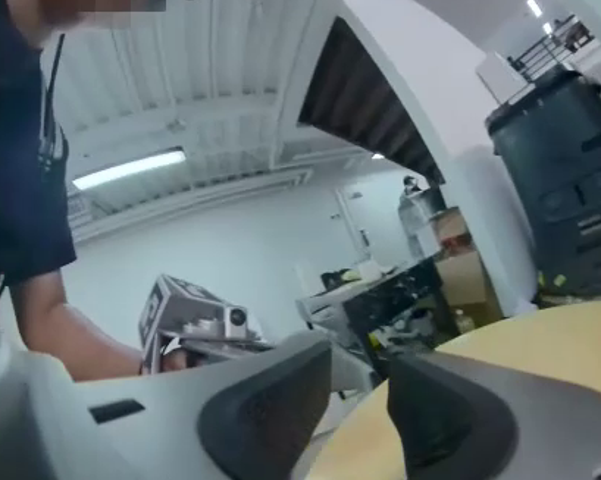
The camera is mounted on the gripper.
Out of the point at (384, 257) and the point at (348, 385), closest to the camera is the point at (348, 385).
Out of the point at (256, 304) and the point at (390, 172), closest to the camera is the point at (256, 304).
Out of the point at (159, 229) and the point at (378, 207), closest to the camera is the point at (159, 229).
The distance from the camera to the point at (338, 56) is 5.2 ft.
